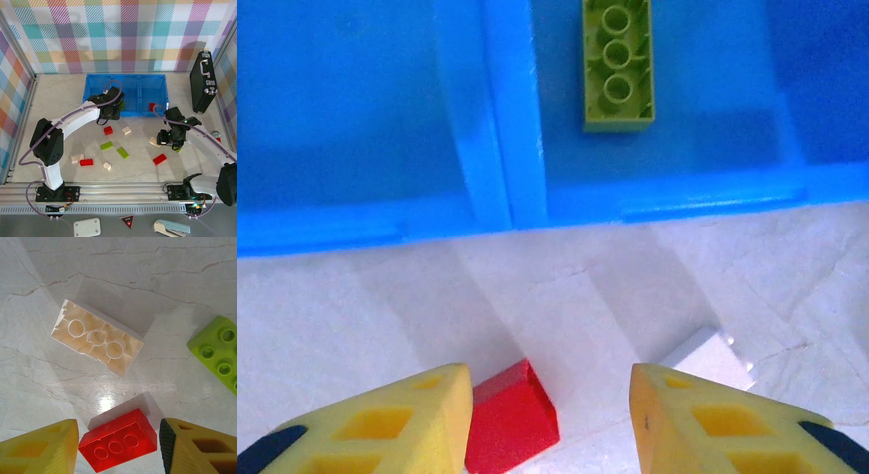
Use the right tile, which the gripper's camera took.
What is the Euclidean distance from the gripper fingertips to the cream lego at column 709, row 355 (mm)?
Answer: The distance separating the cream lego at column 709, row 355 from the fingertips is 123 mm.
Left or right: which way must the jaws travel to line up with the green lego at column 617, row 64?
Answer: With respect to the fingers, the green lego at column 617, row 64 is located on the right.
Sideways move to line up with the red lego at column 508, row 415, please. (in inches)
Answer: The side-to-side move that centers the gripper on the red lego at column 508, row 415 is 0.7 in to the left.
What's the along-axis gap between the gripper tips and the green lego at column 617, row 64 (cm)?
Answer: The axial distance from the jaws to the green lego at column 617, row 64 is 13.1 cm.
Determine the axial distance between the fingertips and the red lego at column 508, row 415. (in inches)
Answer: Along the tool axis, the red lego at column 508, row 415 sits beyond the tool tip by 1.9 in.
